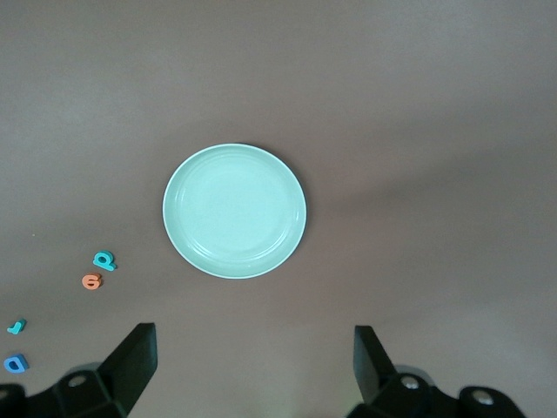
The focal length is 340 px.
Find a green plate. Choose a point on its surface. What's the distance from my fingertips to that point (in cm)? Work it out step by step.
Where the fingertips would meet: pixel (258, 333), depth ≈ 16.4 cm
Green plate: pixel (234, 211), depth ≈ 48.7 cm
Ahead = object depth - fingertip depth = 48.7 - 16.4 = 32.3 cm
Right of the fingertips ≈ -5.6 cm
Down from the fingertips ≈ -5.9 cm
Distance = sqrt(ahead^2 + right^2 + down^2) = sqrt(32.3^2 + (-5.6)^2 + (-5.9)^2) = 33.3 cm
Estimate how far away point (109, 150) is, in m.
0.458
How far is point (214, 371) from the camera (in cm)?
58.2
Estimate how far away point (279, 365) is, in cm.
58.2
